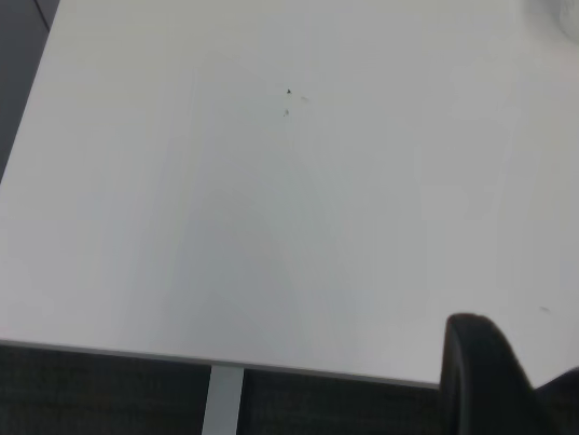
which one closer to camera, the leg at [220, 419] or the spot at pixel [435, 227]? spot at pixel [435, 227]
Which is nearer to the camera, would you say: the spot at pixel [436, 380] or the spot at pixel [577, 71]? spot at pixel [436, 380]
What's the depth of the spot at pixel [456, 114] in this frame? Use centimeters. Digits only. 55.3
